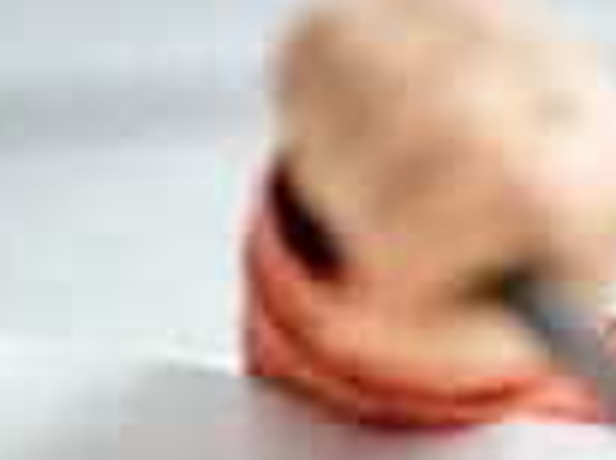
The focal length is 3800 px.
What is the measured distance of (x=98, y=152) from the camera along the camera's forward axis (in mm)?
2361

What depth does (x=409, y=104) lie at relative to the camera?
1.74ft

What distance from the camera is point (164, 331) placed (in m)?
2.00

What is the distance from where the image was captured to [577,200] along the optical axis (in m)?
0.53

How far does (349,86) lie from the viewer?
0.54 m

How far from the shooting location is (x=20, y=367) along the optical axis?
2.04 feet

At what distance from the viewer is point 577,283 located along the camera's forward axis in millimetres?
549

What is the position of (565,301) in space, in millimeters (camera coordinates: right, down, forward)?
(37, 10, 543)

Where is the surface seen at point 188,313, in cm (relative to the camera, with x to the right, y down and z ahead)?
(-6, 4, 203)

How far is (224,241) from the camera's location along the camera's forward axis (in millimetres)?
2149

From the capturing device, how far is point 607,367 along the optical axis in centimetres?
53

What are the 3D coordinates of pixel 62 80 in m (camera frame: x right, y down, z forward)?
(-0.15, -0.09, 2.44)
